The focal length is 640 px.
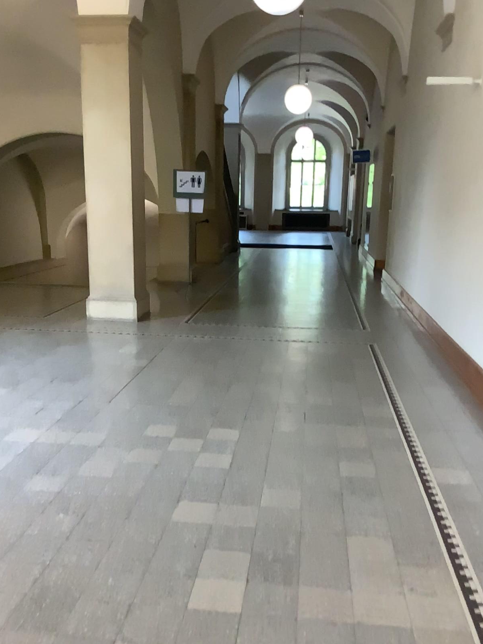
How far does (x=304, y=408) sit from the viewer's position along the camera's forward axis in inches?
179

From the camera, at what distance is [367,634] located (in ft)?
7.17

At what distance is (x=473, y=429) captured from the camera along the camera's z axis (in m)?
4.22

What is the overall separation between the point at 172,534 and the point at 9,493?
0.93 metres

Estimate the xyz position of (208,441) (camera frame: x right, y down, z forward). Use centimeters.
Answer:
(-20, 74, 389)

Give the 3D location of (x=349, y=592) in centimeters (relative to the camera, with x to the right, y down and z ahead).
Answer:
(42, 104, 243)

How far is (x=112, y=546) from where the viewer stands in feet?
8.81

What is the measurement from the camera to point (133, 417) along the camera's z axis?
425 centimetres

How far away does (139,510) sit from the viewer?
2998 mm

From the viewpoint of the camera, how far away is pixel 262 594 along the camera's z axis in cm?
239

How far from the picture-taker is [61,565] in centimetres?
254

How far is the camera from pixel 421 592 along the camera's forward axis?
244 centimetres

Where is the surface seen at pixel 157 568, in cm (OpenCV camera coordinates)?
(-34, 99, 255)

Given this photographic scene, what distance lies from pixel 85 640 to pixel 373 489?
1.71m

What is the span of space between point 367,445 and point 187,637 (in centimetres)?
204
